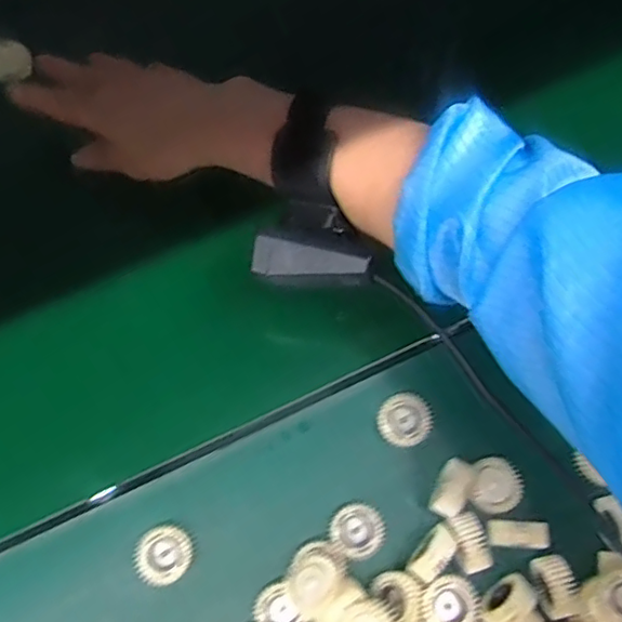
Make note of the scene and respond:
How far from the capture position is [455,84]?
92.2cm

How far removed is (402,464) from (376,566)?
0.197ft

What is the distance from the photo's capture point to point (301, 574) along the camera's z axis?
34.4 cm

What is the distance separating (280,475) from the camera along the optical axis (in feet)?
1.270

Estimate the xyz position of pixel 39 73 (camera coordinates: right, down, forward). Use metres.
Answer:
(-0.190, -0.166, 0.447)

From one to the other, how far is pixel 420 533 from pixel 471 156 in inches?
8.58

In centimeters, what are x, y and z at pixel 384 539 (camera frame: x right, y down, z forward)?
(4.3, 13.3, 37.4)

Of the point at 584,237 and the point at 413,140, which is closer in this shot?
the point at 584,237

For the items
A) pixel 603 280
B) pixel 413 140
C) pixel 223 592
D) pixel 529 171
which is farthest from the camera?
pixel 223 592

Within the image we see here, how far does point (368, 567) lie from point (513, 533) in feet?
0.275

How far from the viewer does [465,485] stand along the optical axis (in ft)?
1.212

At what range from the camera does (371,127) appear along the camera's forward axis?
0.329 meters

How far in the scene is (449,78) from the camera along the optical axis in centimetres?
91.2

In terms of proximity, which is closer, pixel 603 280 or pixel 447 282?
pixel 603 280

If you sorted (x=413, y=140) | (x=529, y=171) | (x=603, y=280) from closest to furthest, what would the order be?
(x=603, y=280)
(x=529, y=171)
(x=413, y=140)

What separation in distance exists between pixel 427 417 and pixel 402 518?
0.062 metres

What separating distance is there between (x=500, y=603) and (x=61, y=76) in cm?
42.7

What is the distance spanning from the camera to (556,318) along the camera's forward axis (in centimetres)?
26.4

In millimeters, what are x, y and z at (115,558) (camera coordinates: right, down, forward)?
(-114, 144, 373)

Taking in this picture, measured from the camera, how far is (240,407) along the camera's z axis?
2.617ft

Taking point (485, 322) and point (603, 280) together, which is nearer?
point (603, 280)

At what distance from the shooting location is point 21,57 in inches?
18.06
